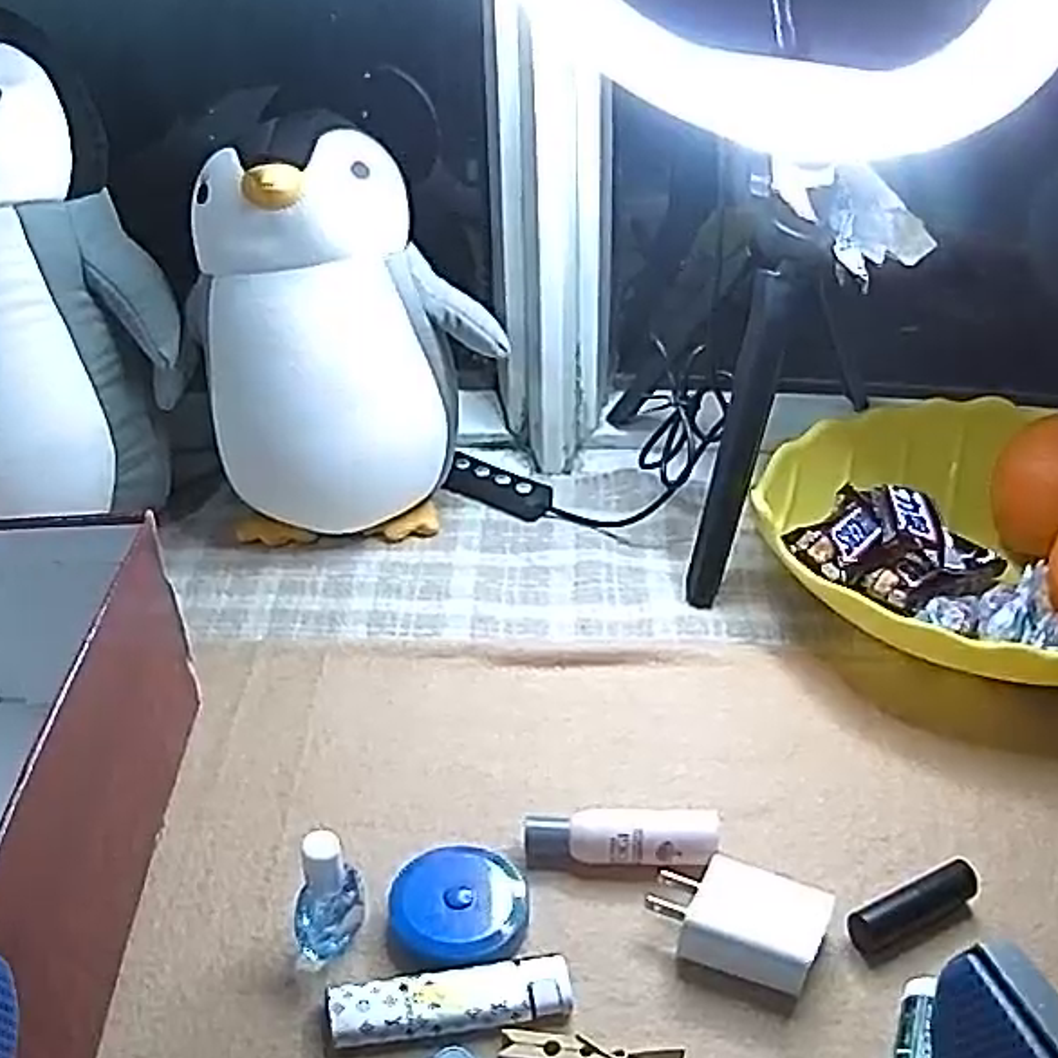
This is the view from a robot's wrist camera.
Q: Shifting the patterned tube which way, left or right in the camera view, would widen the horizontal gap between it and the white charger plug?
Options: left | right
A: left
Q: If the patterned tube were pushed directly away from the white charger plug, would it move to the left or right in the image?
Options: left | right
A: left
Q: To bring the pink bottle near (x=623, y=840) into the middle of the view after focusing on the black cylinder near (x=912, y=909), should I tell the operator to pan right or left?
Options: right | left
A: left
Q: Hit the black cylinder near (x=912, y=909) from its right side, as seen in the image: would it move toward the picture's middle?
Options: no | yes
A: yes
